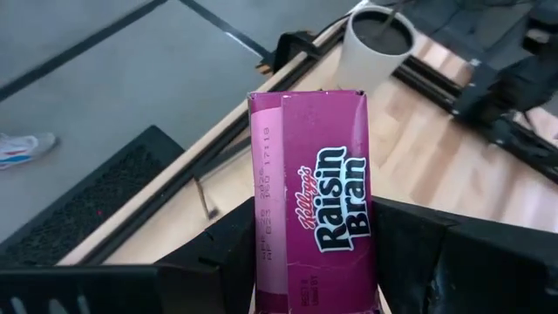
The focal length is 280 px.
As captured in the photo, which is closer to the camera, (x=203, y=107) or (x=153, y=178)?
(x=153, y=178)

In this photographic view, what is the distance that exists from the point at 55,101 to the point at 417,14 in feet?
7.902

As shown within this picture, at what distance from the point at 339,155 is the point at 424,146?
60.0 cm

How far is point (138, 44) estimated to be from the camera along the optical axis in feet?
5.440

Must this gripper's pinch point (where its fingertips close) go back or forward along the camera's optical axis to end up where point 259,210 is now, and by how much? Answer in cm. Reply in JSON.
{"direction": "back", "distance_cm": 2.3}

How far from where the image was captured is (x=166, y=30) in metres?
1.743

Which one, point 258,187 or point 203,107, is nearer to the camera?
point 258,187

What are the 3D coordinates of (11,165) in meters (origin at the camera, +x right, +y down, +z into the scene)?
(-1.193, 0.025, 1.236)

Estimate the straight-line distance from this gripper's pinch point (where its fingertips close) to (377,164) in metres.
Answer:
0.494

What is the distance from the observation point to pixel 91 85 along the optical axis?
1485 mm

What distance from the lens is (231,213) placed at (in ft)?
0.290

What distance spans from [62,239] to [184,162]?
42.6 cm

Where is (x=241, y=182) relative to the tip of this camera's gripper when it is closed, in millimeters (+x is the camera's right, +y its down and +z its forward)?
(-57, 9, 230)

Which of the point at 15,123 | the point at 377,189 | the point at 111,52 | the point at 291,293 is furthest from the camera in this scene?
the point at 111,52

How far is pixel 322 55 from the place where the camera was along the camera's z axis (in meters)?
0.662

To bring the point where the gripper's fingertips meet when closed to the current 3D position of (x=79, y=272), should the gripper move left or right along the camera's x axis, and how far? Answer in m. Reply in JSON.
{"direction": "left", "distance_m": 0.036}

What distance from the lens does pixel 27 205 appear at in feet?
3.839

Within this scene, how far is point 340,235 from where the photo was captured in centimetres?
8.2

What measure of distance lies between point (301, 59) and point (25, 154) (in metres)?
1.351

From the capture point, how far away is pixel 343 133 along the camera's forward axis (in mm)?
84

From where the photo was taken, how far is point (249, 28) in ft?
6.089

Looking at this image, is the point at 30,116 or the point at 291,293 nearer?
the point at 291,293

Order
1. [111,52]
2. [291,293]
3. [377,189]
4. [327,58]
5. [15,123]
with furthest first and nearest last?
[111,52] → [15,123] → [327,58] → [377,189] → [291,293]

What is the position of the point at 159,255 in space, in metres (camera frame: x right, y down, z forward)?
(-0.186, 0.147, 0.428)

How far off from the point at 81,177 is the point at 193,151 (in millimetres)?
1061

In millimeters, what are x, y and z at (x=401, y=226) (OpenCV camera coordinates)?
(31, 17, 73)

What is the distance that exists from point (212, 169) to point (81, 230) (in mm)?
555
